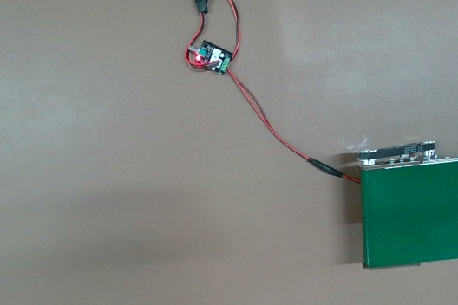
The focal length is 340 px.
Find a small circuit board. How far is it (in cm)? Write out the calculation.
Pixel: (210, 52)
Edges: (198, 49), (228, 65)
Size in pixels = sqrt((228 - 198)^2 + (65 - 49)^2) = 34 px
Actual size: about 5.1 cm
Distance = focal length * actual size / size in pixels = 340 * 5.1 / 34 = 51.0 cm
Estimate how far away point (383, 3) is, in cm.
49.4
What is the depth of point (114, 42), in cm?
51.2
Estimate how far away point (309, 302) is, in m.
0.590
